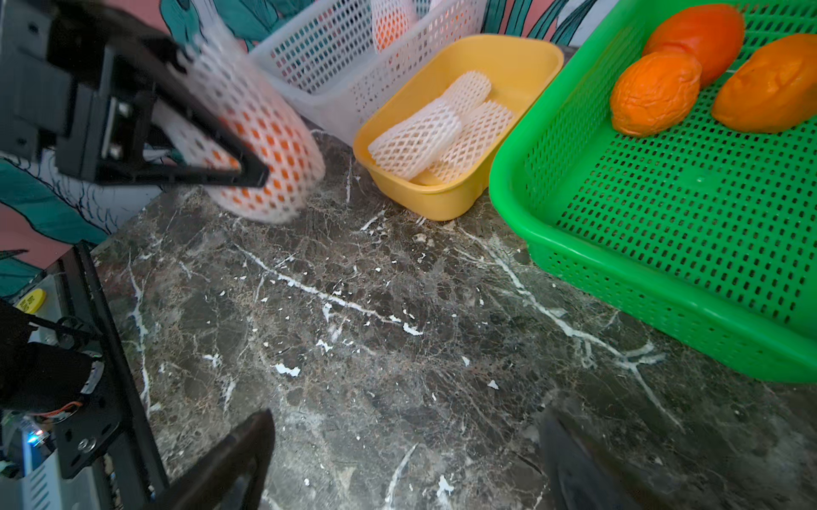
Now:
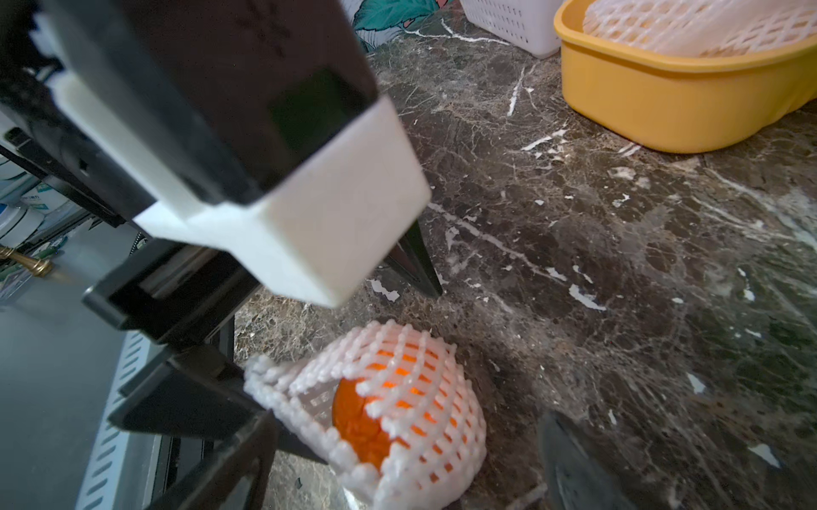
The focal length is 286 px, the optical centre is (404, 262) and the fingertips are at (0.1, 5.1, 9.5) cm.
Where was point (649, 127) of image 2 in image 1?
[424, 211]
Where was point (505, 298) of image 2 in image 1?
[369, 346]
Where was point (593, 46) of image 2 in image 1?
[381, 174]
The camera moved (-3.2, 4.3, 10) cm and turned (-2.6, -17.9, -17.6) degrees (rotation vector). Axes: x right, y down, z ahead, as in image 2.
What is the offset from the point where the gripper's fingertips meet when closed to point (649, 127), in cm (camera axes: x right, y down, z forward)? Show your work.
Match in image 1: (424, 211)
Lens distortion: small
Corrected for the turn = (424, 211) rotated by (2.6, 17.9, 17.6) degrees = (537, 217)
Shift in x = 537 - 649 = -112 px
Pixels from centre = 537 - 404 = 133 px
Depth = (focal length * move right - pixels from centre * move ahead) / shift = (286 * (-3.2) - 133 * 10) / (-112) = (-915.2 - 1330) / (-112) = -2245.2 / (-112) = 20.0 cm
Right of the camera: about 17.2 cm
Down from the camera: about -8.8 cm
From the fingertips = (right, down, depth) - fingertips = (17.2, -8.8, 20.0) - (0.1, 5.1, 9.5) = (17.1, -13.9, 10.5) cm
Would closing now pinch that exact spot? no
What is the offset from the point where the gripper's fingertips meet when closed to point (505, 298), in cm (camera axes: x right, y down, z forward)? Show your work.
Match in image 1: (369, 346)
Lens distortion: small
Corrected for the turn = (369, 346) rotated by (2.6, 17.9, 17.6) degrees = (436, 331)
Shift in x = 436 - 505 = -69 px
Pixels from centre = 436 - 404 = 32 px
Depth = (focal length * move right - pixels from centre * move ahead) / shift = (286 * (-3.2) - 32 * 10) / (-69) = (-915.2 - 320) / (-69) = -1235.2 / (-69) = 17.9 cm
Right of the camera = (x - centre x) * depth / focal length = (505 - 404) * 17.9 / 286 = 6.3 cm
Down from the camera = (y - centre y) * depth / focal length = (298 - 262) * 17.9 / 286 = 2.3 cm
From the fingertips = (right, down, depth) - fingertips = (6.3, 2.3, 17.9) - (0.1, 5.1, 9.5) = (6.2, -2.8, 8.4) cm
Would closing now pinch that exact spot? no
